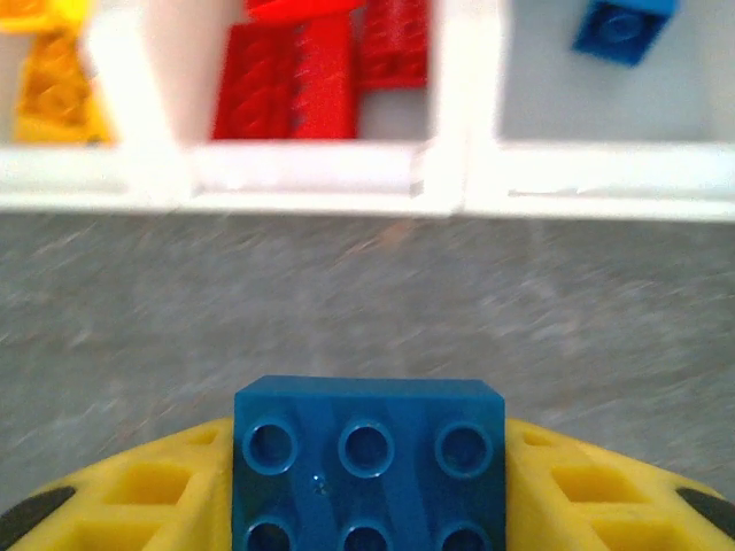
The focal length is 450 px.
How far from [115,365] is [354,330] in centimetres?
11.3

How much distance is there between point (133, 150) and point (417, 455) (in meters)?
0.159

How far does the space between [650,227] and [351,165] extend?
13.1 centimetres

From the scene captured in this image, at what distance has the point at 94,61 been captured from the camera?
0.503 feet

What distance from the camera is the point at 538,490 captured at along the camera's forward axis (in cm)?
6.4

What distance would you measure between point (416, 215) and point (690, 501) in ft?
0.519

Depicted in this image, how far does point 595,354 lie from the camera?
183 mm

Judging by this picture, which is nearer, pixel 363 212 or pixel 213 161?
pixel 213 161

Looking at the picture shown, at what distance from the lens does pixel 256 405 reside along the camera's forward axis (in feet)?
0.261

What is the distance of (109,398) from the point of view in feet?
0.667

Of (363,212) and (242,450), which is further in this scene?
(363,212)

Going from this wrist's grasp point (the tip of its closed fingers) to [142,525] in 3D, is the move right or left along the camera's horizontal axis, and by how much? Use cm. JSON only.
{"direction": "left", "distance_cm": 3.0}

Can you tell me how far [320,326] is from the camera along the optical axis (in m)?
0.199

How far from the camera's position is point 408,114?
0.704 ft

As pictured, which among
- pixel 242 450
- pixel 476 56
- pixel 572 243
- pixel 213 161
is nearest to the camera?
pixel 242 450

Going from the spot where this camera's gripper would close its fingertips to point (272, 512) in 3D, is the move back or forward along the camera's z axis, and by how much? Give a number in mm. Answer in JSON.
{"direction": "back", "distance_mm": 17}

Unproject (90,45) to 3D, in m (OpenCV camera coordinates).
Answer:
(-0.096, -0.077, 0.151)

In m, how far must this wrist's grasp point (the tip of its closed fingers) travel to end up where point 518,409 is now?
0.108

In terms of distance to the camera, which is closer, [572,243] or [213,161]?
[213,161]

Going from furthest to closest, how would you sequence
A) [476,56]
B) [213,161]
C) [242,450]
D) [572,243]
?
[572,243] > [213,161] > [476,56] > [242,450]

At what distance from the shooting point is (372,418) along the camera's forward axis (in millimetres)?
78

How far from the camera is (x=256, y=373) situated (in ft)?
0.649

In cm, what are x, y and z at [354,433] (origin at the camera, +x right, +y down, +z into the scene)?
(-0.3, 2.8, 7.8)

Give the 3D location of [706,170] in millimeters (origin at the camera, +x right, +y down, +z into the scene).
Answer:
(114, -35, 152)

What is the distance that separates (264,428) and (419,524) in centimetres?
3.1

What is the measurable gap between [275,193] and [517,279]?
108mm

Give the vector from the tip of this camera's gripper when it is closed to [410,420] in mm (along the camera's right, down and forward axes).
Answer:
(6, -9, -15)
